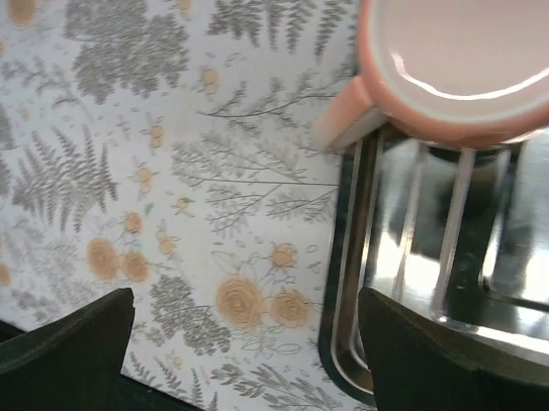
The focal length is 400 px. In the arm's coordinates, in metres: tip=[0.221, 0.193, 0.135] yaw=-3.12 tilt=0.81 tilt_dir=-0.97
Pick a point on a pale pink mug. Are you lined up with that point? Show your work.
Pale pink mug: pixel (460, 72)
Where the gripper would land if lowered vertically: (340, 241)
Error right in the picture ≈ 0.063 m
Error up in the picture ≈ 0.079 m
Picture right, in the arm's axes = (cos(yaw), sin(yaw)) = (cos(-3.12), sin(-3.12)) = (-1.000, -0.022)
Picture up, in the arm's axes = (-sin(yaw), cos(yaw)) = (0.022, -1.000)
Move = error right × picture right + error up × picture up = 0.063 × (-1.000, -0.022) + 0.079 × (0.022, -1.000) = (-0.061, -0.080) m
Goal = tip + move = (0.221, 0.193) + (-0.061, -0.080) = (0.160, 0.113) m
Length of the move = √((-0.061)² + (-0.080)²) = 0.101 m
Lined up (within 0.02 m)? 0.101 ≥ 0.02, so no
